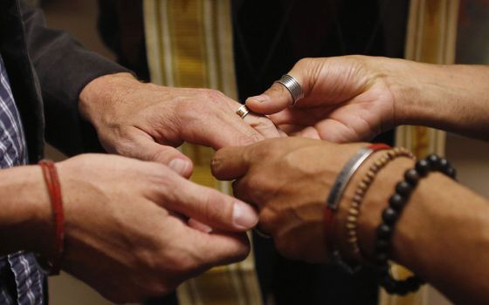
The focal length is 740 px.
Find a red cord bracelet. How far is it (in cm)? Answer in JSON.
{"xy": [56, 212], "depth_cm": 36.7}
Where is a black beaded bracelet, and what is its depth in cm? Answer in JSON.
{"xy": [393, 219], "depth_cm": 35.8}
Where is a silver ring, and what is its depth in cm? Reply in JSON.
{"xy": [292, 88], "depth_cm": 50.2}
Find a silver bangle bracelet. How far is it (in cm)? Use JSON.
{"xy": [339, 193], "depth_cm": 37.3}
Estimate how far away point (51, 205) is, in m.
0.367
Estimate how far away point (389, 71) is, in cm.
54.1
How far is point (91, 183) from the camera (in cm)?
37.9
